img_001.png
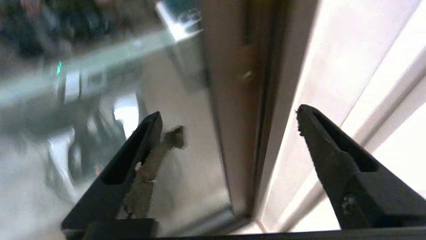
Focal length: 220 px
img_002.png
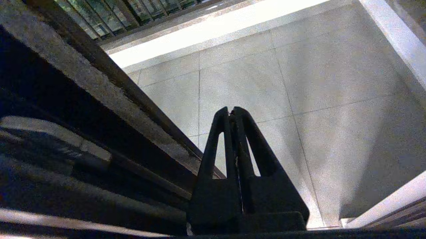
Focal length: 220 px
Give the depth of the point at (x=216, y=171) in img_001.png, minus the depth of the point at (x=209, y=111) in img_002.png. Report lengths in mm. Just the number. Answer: -355
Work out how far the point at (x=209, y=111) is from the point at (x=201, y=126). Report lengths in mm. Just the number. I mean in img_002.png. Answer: 125
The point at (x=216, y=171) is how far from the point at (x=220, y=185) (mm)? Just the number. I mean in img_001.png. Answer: 73
